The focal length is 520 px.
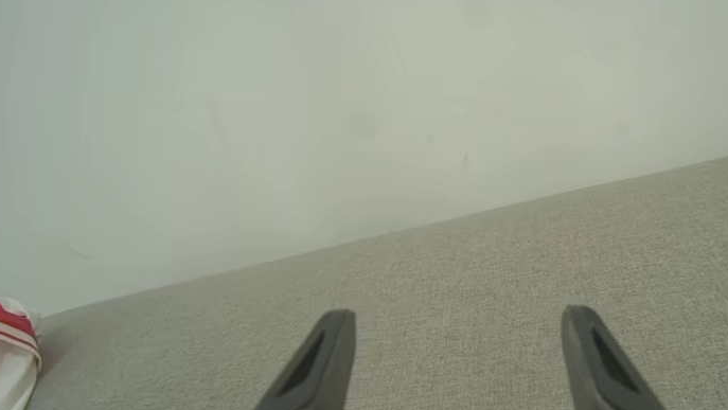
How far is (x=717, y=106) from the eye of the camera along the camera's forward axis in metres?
0.496

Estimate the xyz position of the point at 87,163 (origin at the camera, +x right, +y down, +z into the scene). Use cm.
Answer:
(-33.2, -4.7, 72.4)

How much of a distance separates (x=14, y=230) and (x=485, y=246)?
2.267 feet

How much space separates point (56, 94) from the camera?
0.693 metres

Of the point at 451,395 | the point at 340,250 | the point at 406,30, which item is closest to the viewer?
the point at 451,395

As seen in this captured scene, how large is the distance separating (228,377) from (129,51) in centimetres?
43.5

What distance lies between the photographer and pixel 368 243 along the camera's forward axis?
0.486 meters

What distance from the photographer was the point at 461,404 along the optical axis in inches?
9.86

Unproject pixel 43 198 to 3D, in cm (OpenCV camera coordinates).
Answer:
(-40.5, -0.4, 76.4)

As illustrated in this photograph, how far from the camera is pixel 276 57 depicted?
0.604 m

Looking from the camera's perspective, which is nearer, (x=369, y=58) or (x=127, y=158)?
(x=369, y=58)

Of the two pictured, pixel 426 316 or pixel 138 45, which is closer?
pixel 426 316

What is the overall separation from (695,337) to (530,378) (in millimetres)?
85

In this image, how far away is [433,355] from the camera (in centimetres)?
29.0

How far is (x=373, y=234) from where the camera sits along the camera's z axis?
669 millimetres

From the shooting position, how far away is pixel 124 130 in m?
0.691

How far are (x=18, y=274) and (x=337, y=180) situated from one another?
0.508 metres

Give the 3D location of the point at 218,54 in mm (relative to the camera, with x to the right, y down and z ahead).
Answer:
(-150, -158, 621)

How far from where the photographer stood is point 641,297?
0.264 meters

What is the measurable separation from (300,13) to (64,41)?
275 millimetres

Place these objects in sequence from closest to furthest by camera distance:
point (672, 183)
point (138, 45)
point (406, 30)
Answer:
point (672, 183) < point (406, 30) < point (138, 45)

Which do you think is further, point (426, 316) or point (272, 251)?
point (272, 251)

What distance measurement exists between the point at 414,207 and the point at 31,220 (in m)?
0.518
